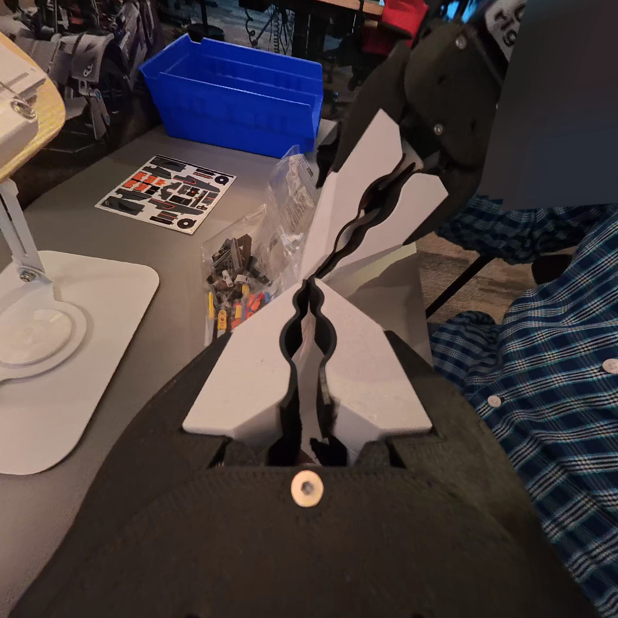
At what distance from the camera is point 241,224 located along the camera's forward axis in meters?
0.39

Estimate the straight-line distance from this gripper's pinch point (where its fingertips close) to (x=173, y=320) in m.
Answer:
0.22

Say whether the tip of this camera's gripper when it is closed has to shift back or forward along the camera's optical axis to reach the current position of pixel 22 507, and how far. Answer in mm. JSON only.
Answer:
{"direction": "forward", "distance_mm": 49}

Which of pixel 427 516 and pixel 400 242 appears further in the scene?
pixel 400 242

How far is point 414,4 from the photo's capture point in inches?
56.09

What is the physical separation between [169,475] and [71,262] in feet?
1.26

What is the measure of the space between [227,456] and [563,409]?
0.835 feet

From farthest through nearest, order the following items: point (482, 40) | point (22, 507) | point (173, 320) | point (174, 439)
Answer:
point (173, 320) → point (22, 507) → point (482, 40) → point (174, 439)

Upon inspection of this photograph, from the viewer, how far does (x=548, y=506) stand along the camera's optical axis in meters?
0.20

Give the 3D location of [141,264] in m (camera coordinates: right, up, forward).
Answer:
(-0.218, 0.057, 0.336)

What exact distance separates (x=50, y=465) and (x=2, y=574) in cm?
6.5

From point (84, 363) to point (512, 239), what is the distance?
54.1cm

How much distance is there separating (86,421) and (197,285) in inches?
6.86

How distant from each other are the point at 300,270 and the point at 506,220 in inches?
13.35

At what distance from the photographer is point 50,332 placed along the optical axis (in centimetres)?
26.4

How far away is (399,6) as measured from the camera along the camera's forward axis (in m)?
1.42

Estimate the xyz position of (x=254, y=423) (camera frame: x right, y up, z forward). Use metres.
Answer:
(-0.014, -0.029, 0.065)

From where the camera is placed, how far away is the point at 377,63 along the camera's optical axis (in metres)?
1.62

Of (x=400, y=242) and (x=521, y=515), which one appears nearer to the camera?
(x=521, y=515)

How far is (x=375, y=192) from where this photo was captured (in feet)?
0.57

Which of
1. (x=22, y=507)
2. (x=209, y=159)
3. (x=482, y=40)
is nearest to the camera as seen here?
(x=482, y=40)

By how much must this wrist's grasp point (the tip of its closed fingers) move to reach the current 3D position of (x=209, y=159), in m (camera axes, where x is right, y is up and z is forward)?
(-0.185, 0.261, 0.328)

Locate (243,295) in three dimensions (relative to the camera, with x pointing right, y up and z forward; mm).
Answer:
(-81, 16, 318)

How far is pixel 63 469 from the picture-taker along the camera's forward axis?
0.22 m

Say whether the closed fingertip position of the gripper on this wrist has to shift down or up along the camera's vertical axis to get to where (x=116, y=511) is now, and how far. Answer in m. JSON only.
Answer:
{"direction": "down", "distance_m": 0.054}

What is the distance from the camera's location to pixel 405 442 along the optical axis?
0.06 metres
